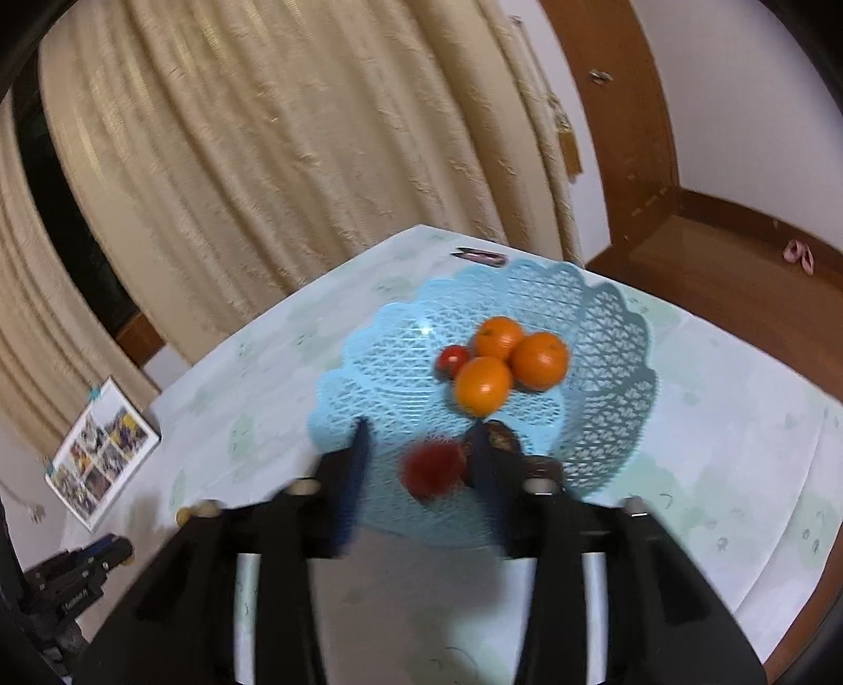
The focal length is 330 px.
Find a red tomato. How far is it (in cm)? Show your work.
Pixel: (452, 358)
Edges: (439, 374), (464, 345)
Apparent size = √((464 − 439)² + (374 − 345)²) = 38 px
Actual size ≈ 2.8 cm
Depth = focal length × actual size / apparent size = 330 × 2.8 / 38 = 24.3 cm
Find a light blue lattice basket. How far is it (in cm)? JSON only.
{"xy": [586, 422], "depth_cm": 16.7}
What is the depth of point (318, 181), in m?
0.594
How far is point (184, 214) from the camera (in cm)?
48.2
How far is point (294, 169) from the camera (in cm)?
59.9
